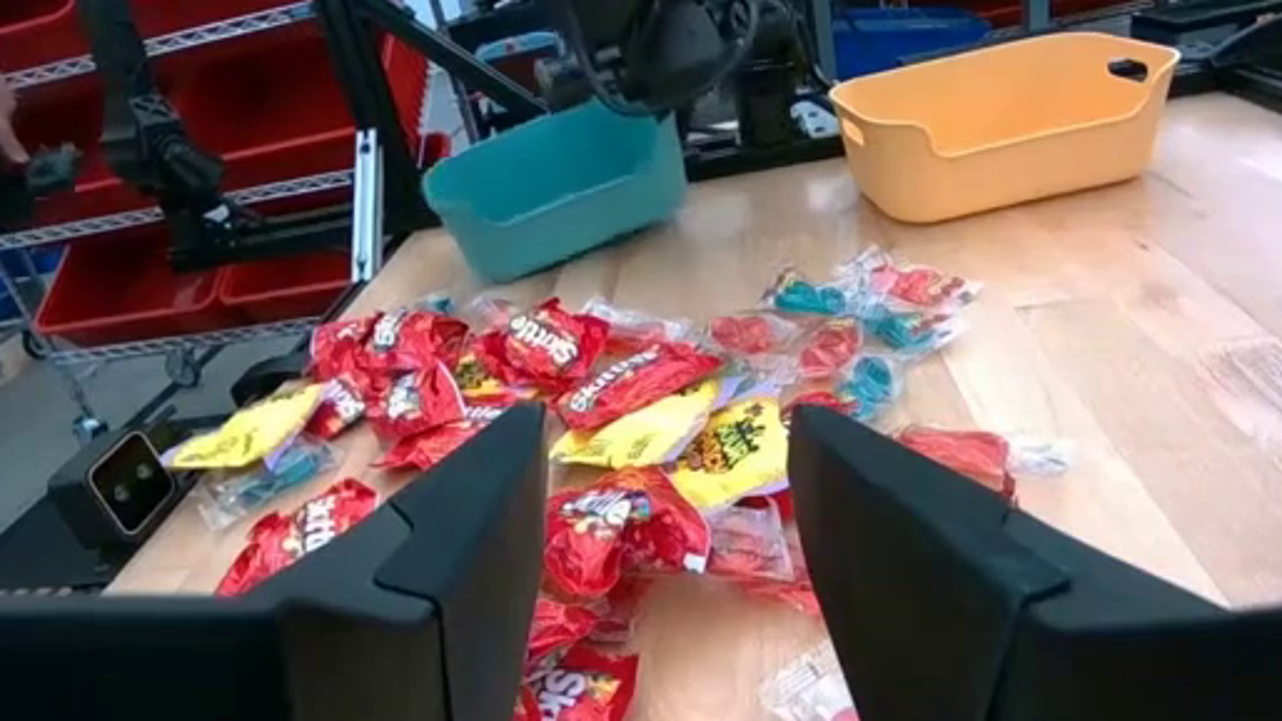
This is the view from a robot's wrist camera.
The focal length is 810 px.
> For the yellow packet seen at (x=263, y=425) to end up horizontally centred in the image, which way sideways does it need to move?
right
> In this photo, with respect to the yellow packet seen at (x=263, y=425), does the teal bin seen at (x=602, y=195) appear left or right?
right
> In this image, would the red packet seen at (x=308, y=522) be right or left of the candy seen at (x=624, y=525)?
left
> Tell me whether the candy has to head closer to the camera or farther from the camera to reach the yellow packet seen at (x=263, y=425).
farther
> In this wrist-camera image, is the teal bin seen at (x=602, y=195) closer to the camera than the candy or farther from it?
farther
> Picture-wise, is the teal bin seen at (x=602, y=195) up or down from the yellow packet seen at (x=263, y=425)?
up
